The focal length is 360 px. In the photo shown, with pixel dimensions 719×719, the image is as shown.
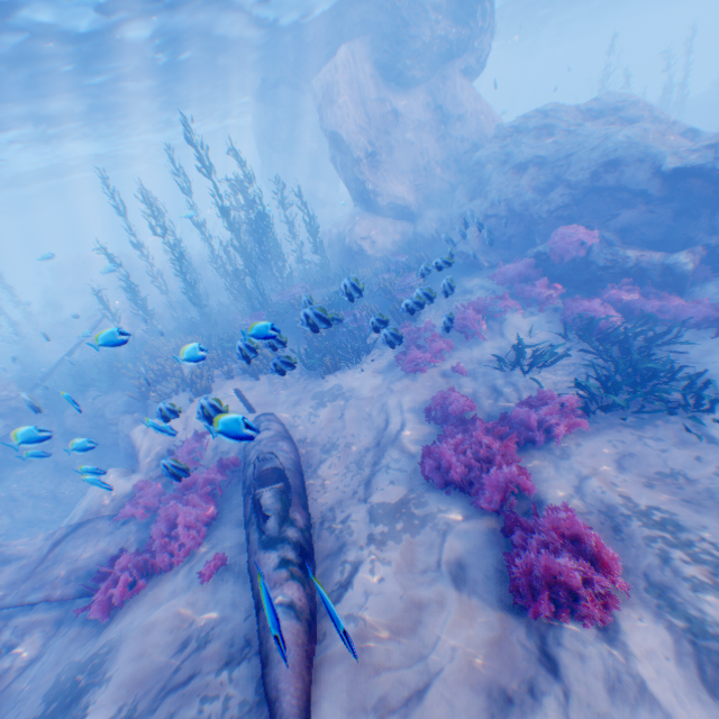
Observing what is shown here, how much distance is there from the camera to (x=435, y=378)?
1019cm

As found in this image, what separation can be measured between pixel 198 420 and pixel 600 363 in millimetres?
11376

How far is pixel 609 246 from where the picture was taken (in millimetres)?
10719

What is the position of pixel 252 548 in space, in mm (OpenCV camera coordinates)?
(-1676, 2958, 5617)

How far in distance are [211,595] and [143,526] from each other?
343 centimetres

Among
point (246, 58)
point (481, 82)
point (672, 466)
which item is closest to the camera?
point (672, 466)

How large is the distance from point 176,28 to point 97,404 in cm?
1667

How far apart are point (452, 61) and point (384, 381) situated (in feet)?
59.4

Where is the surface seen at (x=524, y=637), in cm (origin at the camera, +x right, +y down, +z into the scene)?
(170, 287, 371)

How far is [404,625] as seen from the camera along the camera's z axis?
13.6 ft

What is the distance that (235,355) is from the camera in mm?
14484

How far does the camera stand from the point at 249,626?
4918 mm

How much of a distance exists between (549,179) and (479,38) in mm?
10940

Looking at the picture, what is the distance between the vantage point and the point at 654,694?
309cm

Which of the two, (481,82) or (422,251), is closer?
(422,251)

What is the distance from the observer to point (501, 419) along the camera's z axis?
775cm

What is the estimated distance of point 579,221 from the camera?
1222 cm

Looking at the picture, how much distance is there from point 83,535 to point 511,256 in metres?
15.7

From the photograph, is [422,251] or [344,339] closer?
[344,339]

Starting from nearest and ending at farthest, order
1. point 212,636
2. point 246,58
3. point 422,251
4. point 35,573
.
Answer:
point 212,636, point 35,573, point 422,251, point 246,58

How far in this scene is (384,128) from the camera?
18125 mm

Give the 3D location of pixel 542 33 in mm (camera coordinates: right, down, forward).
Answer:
(21201, -37901, 41750)

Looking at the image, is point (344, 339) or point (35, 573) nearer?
point (35, 573)
